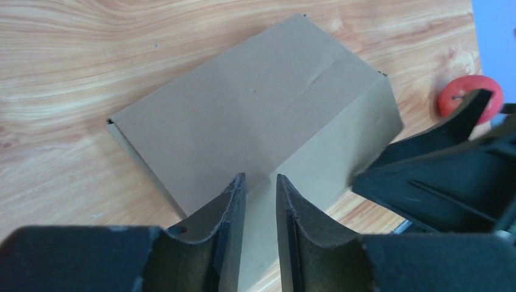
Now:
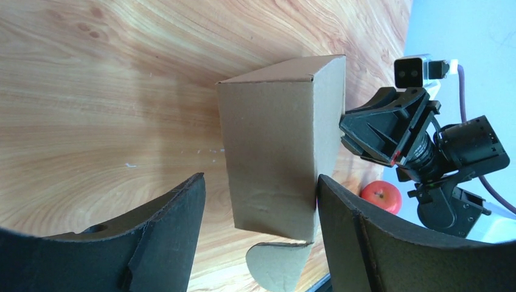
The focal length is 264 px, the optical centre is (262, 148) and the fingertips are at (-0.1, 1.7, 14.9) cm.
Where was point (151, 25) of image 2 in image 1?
[47, 107]
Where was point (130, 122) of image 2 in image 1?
[76, 186]
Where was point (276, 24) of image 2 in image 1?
[181, 10]
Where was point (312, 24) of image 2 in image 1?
out of view
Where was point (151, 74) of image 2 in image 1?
[72, 142]
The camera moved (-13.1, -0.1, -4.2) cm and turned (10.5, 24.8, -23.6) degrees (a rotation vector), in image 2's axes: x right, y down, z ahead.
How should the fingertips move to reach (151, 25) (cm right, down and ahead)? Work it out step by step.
Same point in image 1: (47, 107)
Lens distortion: small
Without the rotation = (47, 107) rotated by (-10.5, -24.8, 23.6) degrees = (-181, -19)
Parallax in x = -181 - 151 = -332 px
Pixels from centre = -181 - 262 = -443 px
Depth = (focal length * move right - pixels from centre * move ahead) / parallax = (264 * (-13.1) - (-443) * (-4.2)) / (-332) = (-3458.4 - 1860.6) / (-332) = -5319 / (-332) = 16.0 cm
Right of the camera ~ -6.8 cm
Down from the camera ~ -7.6 cm
Offset = (right, down, depth) - fingertips = (-6.8, -7.6, 16.0) - (-0.1, 1.7, 14.9) = (-6.7, -9.3, 1.1) cm
If I closed now, would that point be between the fingertips? no
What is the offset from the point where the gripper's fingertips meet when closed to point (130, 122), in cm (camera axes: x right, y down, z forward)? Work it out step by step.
Same point in image 1: (76, 186)
Lens distortion: small
Without the rotation = (76, 186) rotated by (-10.5, -24.8, 23.6) degrees = (-214, 111)
Parallax in x = -214 - 130 = -344 px
Pixels from centre = -214 - 262 = -476 px
Depth = (focal length * move right - pixels from centre * move ahead) / parallax = (264 * (-13.1) - (-476) * (-4.2)) / (-344) = (-3458.4 - 1999.2) / (-344) = -5457.6 / (-344) = 15.9 cm
Right of the camera = (x - centre x) * depth / focal length = (130 - 262) * 15.9 / 264 = -8.0 cm
Down from the camera = (y - centre y) * depth / focal length = (122 - 148) * 15.9 / 264 = -1.6 cm
Offset = (right, down, depth) - fingertips = (-8.0, -1.6, 15.9) - (-0.1, 1.7, 14.9) = (-7.9, -3.3, 1.0) cm
If I closed now, would that point be between the fingertips? no
